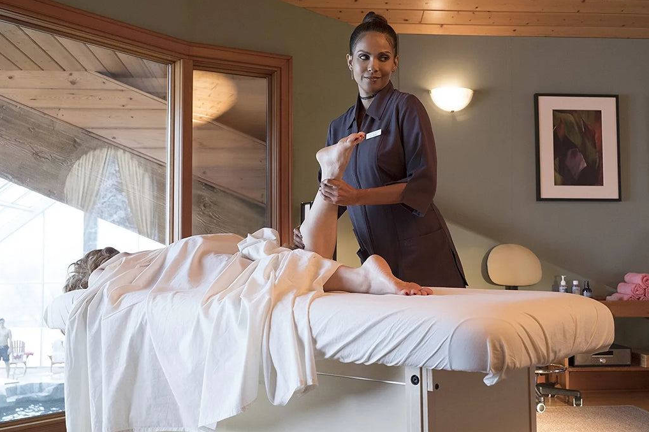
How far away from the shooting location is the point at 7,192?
2.93 meters

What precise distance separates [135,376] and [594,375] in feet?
10.9

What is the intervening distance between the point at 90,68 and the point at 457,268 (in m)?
2.18

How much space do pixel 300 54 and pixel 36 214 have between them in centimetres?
182

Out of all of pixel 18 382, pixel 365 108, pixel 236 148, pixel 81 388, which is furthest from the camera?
pixel 236 148

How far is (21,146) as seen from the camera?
297cm

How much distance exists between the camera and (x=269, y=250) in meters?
1.80

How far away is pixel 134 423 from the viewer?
156 cm

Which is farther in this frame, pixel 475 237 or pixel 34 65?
pixel 475 237

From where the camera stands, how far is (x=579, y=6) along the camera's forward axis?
4.11 meters

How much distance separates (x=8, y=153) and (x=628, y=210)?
12.3 ft

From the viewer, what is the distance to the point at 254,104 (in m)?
3.87

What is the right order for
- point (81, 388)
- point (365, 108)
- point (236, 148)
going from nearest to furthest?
point (81, 388), point (365, 108), point (236, 148)

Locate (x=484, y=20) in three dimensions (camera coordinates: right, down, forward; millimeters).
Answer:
(1056, -1287, 4265)

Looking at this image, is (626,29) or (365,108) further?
(626,29)

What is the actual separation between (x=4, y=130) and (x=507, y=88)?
306 cm

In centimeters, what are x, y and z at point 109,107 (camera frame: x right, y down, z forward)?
(-109, -55, 328)

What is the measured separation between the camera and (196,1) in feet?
11.9

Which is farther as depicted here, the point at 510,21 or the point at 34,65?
the point at 510,21

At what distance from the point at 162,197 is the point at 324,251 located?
1827mm

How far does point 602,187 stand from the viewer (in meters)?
4.31

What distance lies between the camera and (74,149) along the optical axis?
3.16 m

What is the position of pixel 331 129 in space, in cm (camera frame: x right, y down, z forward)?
(3, -30, 222)
